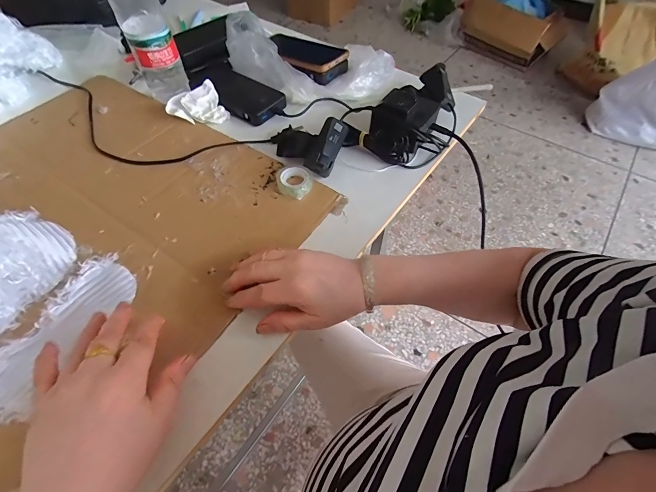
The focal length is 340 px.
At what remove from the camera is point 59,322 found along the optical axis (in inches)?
12.98

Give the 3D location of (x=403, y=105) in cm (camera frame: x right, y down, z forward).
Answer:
(10.2, -19.0, 45.5)

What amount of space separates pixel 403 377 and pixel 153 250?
0.410 m

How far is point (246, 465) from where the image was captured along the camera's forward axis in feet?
3.080

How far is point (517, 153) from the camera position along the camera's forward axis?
5.473ft

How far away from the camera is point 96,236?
40.2 centimetres

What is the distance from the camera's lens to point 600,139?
168.0cm

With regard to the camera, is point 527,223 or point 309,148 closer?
point 309,148

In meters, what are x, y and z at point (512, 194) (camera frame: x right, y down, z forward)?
(0.821, -0.229, 1.498)

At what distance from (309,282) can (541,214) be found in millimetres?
1472

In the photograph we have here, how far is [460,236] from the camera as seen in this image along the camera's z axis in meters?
1.380

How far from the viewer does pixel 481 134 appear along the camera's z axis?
1.726 meters

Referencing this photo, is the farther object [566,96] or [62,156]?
[566,96]

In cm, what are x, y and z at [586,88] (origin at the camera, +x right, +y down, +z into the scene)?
(143.5, -87.5, 185.7)

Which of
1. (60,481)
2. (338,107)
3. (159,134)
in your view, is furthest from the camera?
(338,107)

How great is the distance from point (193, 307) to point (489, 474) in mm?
280

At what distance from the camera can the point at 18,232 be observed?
1.180 ft

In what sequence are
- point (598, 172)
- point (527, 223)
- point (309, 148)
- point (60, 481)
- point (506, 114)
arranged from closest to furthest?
point (60, 481), point (309, 148), point (527, 223), point (598, 172), point (506, 114)

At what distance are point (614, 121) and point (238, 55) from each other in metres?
1.920

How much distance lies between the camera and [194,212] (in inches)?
16.49

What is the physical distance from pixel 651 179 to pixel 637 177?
63mm

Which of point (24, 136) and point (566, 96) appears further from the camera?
point (566, 96)

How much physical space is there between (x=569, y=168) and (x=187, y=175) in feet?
5.915
